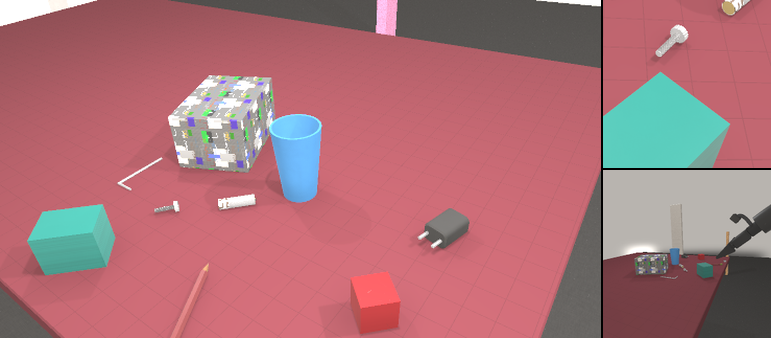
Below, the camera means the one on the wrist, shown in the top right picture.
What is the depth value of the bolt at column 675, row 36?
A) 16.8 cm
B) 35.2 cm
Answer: B
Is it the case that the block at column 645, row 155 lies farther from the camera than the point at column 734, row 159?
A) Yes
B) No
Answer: B
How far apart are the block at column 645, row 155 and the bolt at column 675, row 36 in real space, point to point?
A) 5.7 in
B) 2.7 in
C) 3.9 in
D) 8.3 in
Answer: A
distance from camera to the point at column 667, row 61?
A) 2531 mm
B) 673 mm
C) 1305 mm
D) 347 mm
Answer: D
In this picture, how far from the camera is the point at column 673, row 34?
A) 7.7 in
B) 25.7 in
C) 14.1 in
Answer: C
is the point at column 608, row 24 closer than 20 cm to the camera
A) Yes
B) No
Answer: B
